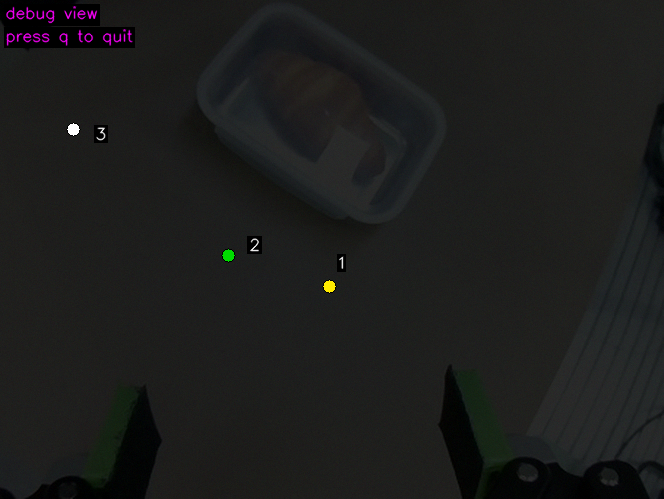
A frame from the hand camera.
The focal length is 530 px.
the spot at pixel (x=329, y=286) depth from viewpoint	454 mm
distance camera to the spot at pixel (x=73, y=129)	419 mm
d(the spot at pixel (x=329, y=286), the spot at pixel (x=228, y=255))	89 mm
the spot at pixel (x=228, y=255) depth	436 mm
